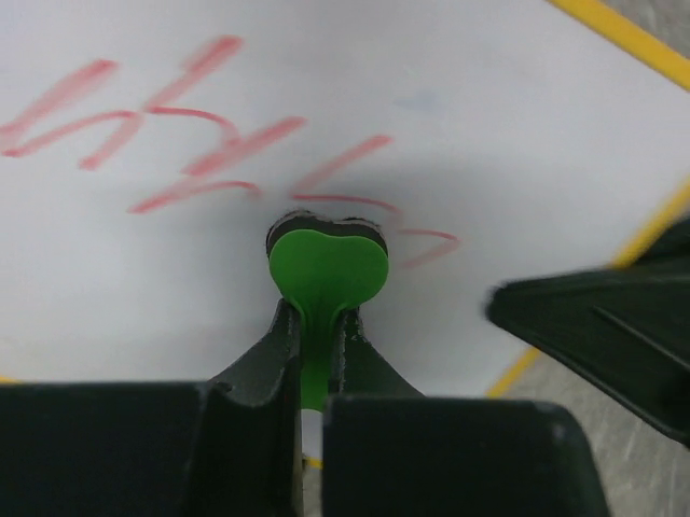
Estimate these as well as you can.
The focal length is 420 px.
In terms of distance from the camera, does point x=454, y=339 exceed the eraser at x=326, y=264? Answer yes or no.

Yes.

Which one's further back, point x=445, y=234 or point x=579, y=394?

point x=579, y=394

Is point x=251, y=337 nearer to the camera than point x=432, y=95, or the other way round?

point x=432, y=95

